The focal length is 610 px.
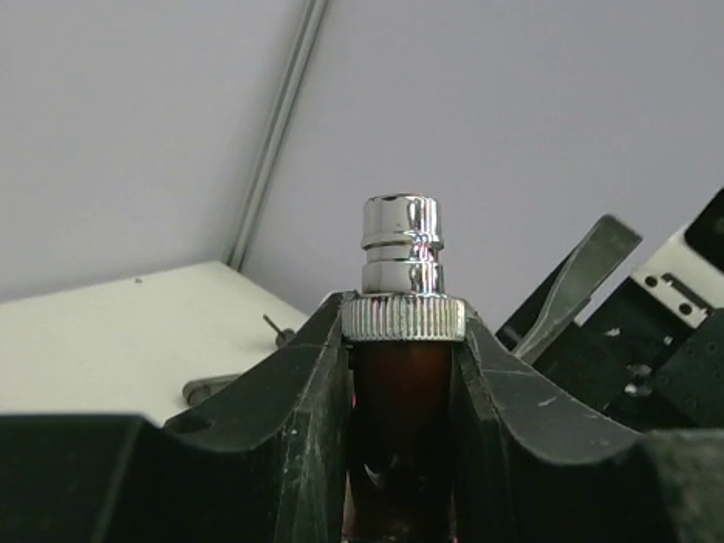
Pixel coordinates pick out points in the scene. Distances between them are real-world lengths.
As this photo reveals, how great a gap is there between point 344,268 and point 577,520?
0.93 meters

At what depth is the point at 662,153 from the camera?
2.373ft

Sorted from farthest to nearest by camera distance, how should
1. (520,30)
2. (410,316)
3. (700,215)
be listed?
(520,30)
(700,215)
(410,316)

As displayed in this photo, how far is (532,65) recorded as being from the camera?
0.79m

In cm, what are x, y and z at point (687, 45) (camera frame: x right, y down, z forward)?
(39.4, -27.3, 69.2)

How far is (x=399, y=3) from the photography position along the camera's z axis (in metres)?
0.87

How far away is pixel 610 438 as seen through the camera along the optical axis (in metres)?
0.07

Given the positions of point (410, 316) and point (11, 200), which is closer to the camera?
point (410, 316)

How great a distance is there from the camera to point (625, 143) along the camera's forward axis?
743 mm

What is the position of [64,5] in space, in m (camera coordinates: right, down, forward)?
(-0.301, -0.269, 0.607)

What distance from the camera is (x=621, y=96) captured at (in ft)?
2.42

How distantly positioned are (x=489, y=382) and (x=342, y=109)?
0.89 metres

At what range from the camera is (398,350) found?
10.7 cm

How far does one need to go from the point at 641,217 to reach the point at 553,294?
0.56m

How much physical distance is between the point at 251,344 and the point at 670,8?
2.235 feet

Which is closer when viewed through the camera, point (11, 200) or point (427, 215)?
point (427, 215)

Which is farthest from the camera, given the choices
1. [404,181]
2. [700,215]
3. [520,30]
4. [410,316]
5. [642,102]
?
[404,181]

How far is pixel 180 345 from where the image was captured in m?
0.77

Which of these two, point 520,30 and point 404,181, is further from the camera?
point 404,181

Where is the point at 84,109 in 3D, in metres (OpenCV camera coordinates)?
(-0.314, -0.184, 0.689)

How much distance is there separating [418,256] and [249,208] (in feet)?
3.10

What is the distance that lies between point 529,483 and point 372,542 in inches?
2.73

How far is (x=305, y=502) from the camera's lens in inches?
2.95
